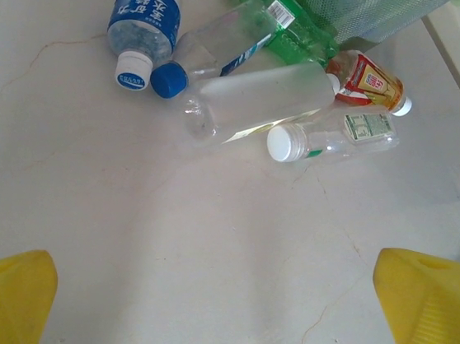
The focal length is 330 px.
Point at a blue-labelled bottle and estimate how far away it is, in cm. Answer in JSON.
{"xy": [143, 26], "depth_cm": 28.0}
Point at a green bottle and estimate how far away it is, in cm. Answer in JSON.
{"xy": [302, 43], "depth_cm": 38.7}
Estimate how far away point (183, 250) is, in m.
0.287
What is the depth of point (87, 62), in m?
0.309
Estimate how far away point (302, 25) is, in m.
0.383
